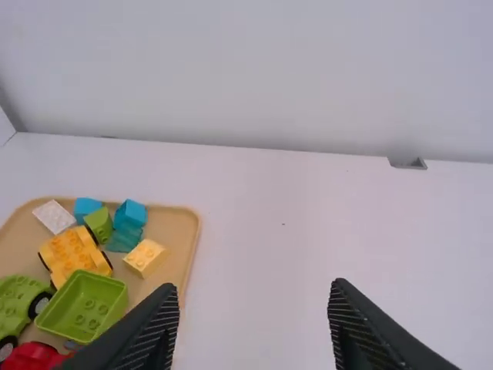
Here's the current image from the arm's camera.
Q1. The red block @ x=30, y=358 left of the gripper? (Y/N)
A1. Y

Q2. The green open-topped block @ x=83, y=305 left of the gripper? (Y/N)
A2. Y

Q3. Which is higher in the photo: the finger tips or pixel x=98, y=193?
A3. pixel x=98, y=193

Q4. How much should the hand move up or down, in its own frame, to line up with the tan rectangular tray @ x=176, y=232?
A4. down 16.5 cm

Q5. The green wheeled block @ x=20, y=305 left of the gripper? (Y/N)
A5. Y

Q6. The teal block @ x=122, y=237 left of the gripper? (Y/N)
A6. Y

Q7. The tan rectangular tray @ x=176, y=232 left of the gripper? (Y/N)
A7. Y

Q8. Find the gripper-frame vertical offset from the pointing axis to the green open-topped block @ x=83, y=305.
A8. down 17.7 cm

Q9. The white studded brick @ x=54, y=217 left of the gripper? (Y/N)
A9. Y

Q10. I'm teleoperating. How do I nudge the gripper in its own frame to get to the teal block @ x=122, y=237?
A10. left 17.0 cm, down 15.6 cm, forward 25.2 cm

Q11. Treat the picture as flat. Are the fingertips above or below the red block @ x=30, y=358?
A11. above

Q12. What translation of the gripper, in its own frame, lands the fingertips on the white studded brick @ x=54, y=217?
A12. left 27.5 cm, down 14.6 cm, forward 28.1 cm

